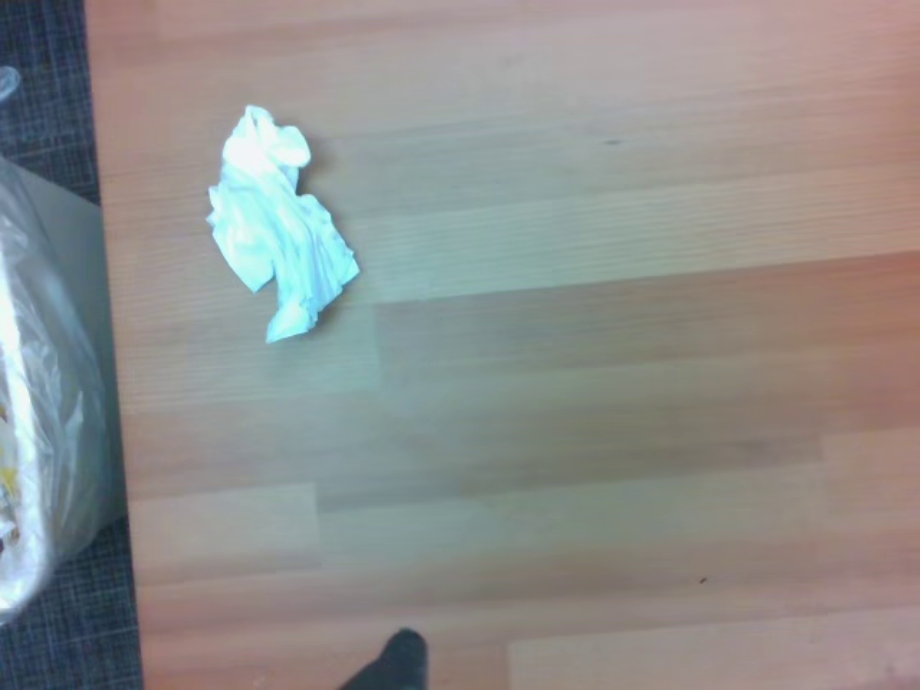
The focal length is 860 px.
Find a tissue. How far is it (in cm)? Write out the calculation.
Position in the image: (276, 233)
Opposite edges: (234, 128), (315, 321)
Apparent span = √((315 − 234)² + (321 − 128)²) = 209 px
Real span ≈ 10.1 cm
Distance = focal length × real span ÷ apparent span = 860 × 10.1 ÷ 209 = 41.6 cm
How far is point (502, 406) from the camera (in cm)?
43.6
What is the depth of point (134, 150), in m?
0.45
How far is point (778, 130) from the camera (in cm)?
43.8
